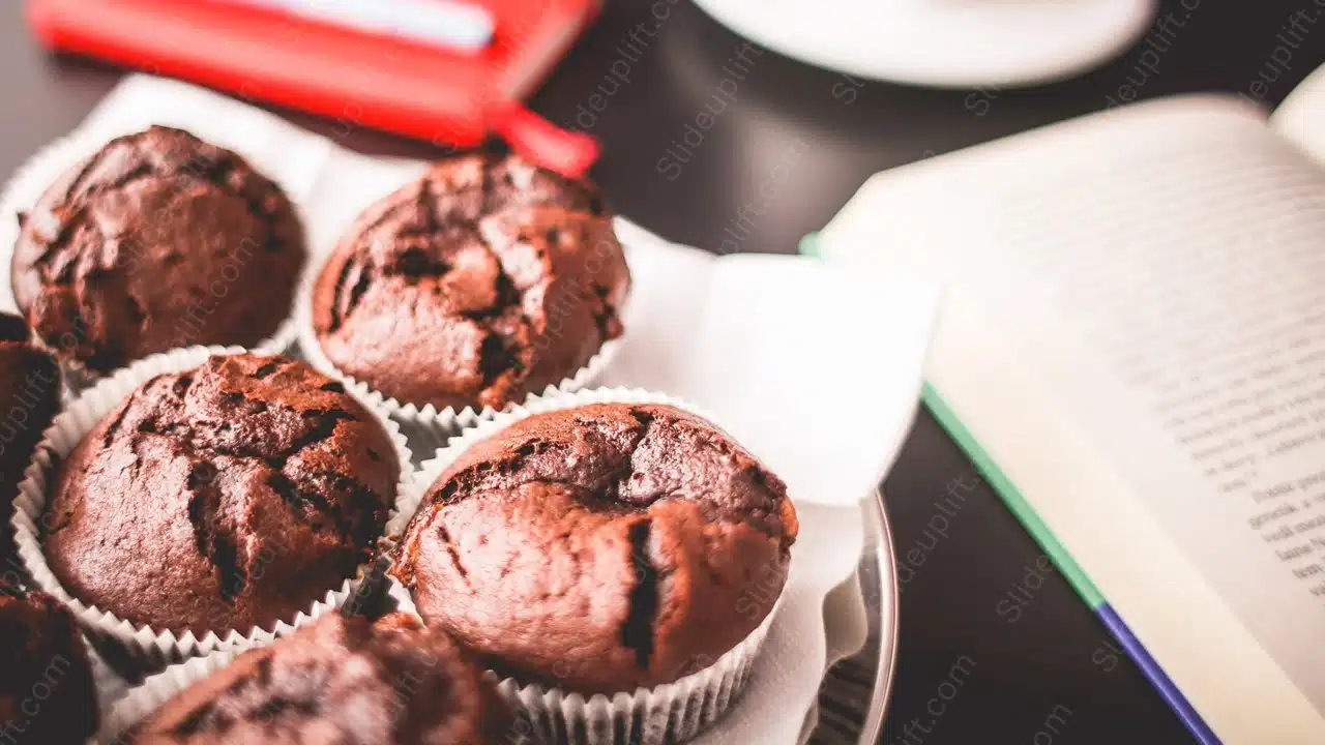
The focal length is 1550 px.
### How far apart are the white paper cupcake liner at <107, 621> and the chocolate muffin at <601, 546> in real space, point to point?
~8.9 centimetres

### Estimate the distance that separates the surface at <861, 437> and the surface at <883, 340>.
~2.3 centimetres

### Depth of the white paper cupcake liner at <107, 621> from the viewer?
~27.2 centimetres

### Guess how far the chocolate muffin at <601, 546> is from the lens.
~25.8 centimetres

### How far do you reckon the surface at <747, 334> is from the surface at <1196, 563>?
~10.3 centimetres

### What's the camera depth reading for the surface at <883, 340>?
~32.5 centimetres

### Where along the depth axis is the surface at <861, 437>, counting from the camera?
~31.6 centimetres

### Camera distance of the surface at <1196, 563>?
~30.5 centimetres

